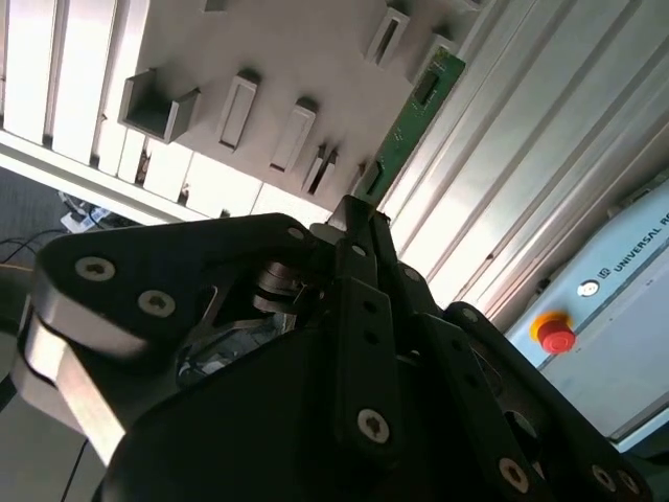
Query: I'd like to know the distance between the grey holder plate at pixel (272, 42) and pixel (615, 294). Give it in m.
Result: 0.349
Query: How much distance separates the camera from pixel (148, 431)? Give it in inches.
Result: 2.2
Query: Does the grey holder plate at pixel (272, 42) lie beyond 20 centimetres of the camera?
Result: yes
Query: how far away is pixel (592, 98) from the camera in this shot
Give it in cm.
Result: 30.8
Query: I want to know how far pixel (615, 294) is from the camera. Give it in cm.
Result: 35.6
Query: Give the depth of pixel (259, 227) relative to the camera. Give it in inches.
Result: 4.4
